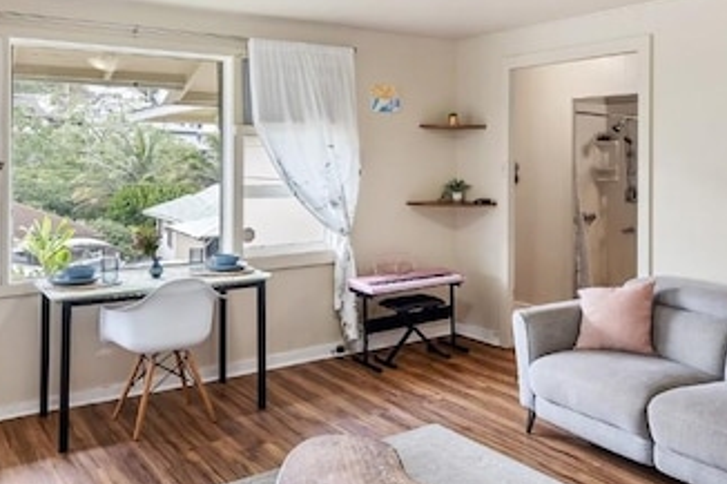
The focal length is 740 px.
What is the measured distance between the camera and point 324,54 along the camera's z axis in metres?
5.34

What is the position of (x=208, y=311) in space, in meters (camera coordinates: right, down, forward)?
(-0.84, 0.39, 4.22)

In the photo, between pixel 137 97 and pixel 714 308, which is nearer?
pixel 714 308

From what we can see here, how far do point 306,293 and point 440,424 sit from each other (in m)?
1.80

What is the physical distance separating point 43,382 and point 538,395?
9.05 feet

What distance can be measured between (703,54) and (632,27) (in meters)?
0.57

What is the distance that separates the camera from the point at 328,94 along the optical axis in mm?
5371

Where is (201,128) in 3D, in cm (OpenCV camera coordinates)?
(-106, -76, 523)

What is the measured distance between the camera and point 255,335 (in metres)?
5.32

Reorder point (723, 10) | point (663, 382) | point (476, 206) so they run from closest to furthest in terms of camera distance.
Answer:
point (663, 382) → point (723, 10) → point (476, 206)

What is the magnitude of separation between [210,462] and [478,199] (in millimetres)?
3092

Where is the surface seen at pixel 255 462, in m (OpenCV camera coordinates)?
(-0.51, 1.08, 3.65)

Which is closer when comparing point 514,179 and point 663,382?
point 663,382

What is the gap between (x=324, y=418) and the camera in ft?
14.0

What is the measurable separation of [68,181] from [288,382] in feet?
6.02

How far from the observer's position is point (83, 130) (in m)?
4.85

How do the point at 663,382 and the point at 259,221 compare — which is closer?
the point at 663,382

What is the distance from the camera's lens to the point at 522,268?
6211 mm

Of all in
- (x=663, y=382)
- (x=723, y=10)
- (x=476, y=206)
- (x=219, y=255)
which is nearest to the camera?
(x=663, y=382)

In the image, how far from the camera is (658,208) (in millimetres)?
4320

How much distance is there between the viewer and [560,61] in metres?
5.04

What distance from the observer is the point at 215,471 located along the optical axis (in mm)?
3560

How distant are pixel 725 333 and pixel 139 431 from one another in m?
3.11
